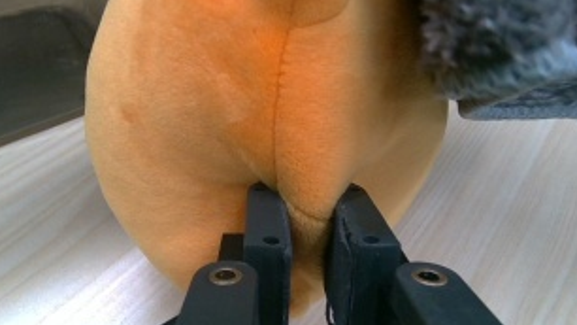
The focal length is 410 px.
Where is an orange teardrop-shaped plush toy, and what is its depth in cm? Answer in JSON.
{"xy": [257, 82], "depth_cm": 10.1}
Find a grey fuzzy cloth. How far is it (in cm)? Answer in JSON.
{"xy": [527, 23], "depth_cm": 8.9}
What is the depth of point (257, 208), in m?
0.090
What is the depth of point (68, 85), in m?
0.240
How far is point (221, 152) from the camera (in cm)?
9.3
